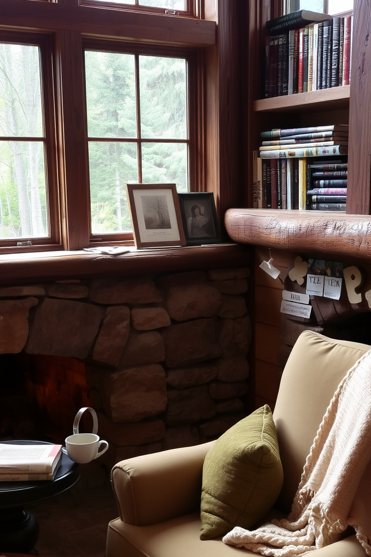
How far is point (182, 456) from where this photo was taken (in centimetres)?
200

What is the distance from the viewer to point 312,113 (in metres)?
3.17

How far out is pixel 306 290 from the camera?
2737 mm

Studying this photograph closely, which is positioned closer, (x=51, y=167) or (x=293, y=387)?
(x=293, y=387)

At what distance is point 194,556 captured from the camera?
171 centimetres

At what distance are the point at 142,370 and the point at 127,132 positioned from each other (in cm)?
109

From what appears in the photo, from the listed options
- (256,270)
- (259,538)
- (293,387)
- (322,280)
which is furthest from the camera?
(256,270)

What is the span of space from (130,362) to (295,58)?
4.99 ft

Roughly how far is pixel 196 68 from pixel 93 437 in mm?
1887

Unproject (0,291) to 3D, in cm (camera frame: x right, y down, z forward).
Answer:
(-73, 5, 260)

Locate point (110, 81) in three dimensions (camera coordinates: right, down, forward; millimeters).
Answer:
(-340, -886, 3017)

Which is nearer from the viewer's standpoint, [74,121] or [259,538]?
[259,538]

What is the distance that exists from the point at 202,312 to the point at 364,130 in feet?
3.57

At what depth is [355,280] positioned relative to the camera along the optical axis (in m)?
2.47

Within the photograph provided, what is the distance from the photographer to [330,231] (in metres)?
2.42

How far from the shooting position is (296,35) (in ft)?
9.62

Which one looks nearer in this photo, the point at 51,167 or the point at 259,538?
the point at 259,538

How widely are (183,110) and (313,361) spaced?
5.42ft

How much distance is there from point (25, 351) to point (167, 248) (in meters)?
0.76

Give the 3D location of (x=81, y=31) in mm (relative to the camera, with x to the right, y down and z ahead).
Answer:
(-440, -1039, 2831)

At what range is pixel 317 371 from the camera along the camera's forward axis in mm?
1995

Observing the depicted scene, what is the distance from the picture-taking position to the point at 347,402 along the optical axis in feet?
5.81

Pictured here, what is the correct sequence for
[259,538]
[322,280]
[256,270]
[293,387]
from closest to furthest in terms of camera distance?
[259,538] → [293,387] → [322,280] → [256,270]
